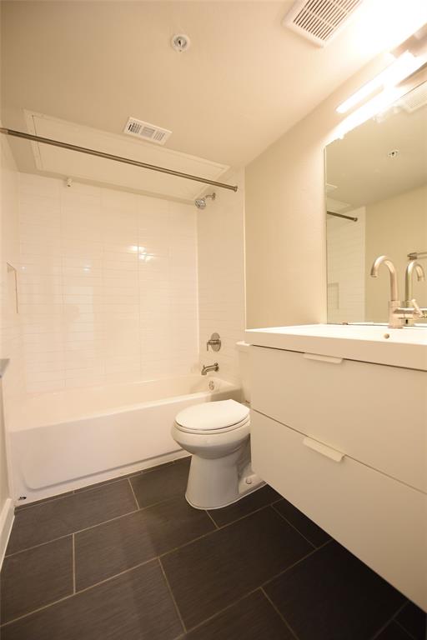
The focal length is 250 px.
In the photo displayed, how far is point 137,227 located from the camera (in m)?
2.47

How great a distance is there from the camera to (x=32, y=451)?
140 centimetres

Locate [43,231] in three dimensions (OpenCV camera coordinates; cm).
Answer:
(-140, -74, 211)

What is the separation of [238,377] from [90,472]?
1.20 metres

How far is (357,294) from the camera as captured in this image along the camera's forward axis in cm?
129

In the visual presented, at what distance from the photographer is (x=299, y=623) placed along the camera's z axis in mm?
823

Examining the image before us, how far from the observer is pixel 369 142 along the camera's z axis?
1.23 metres

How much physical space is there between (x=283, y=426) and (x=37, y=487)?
1.43 m

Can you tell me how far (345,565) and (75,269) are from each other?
2.55 meters

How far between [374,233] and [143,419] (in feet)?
5.56

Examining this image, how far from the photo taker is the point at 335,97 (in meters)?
1.31

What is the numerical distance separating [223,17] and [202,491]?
2090 mm

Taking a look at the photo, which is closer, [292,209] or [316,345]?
[316,345]

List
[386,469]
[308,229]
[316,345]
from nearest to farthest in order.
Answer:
[386,469] < [316,345] < [308,229]

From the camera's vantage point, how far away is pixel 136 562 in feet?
3.42

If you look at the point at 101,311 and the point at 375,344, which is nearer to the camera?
the point at 375,344

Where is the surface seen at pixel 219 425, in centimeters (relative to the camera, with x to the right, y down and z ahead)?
(3, 53, 127)

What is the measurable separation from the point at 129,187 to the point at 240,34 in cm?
153

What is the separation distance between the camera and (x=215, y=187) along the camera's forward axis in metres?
2.32

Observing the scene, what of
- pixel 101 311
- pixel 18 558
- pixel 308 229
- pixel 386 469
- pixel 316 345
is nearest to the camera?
pixel 386 469

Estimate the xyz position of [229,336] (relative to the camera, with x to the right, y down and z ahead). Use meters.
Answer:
(0.14, 0.14, 2.25)

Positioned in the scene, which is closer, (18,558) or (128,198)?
(18,558)

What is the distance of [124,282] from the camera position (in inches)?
95.7
